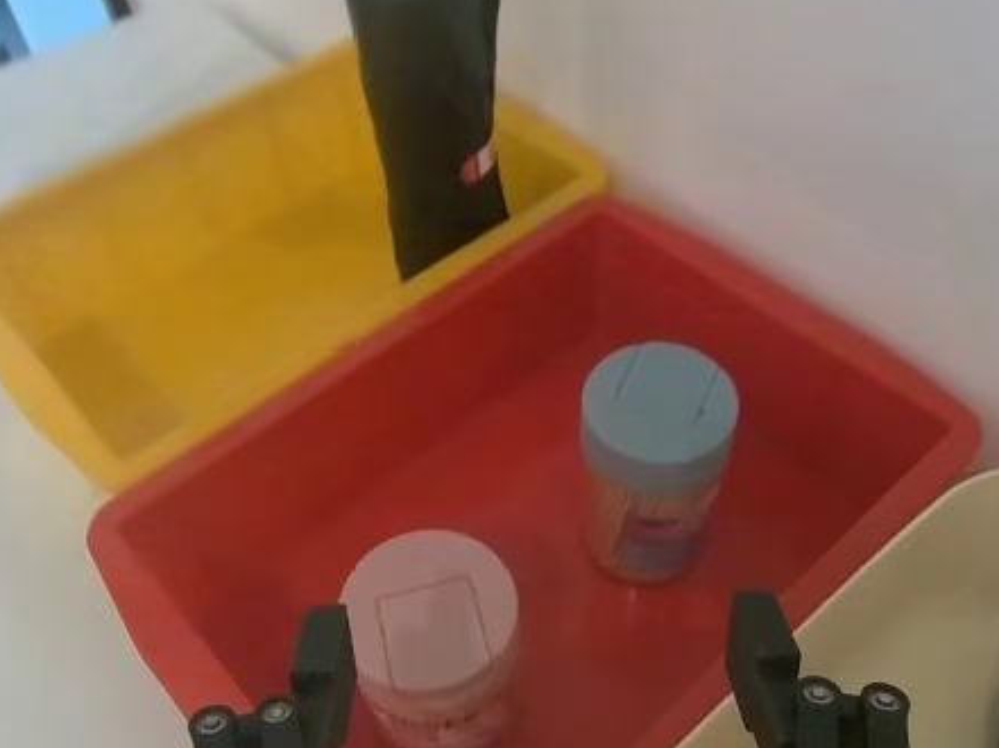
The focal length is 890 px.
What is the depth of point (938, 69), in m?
0.262
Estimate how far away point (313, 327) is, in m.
0.418
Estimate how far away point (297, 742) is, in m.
0.145
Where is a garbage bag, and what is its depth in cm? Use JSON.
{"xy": [427, 107], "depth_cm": 31.2}
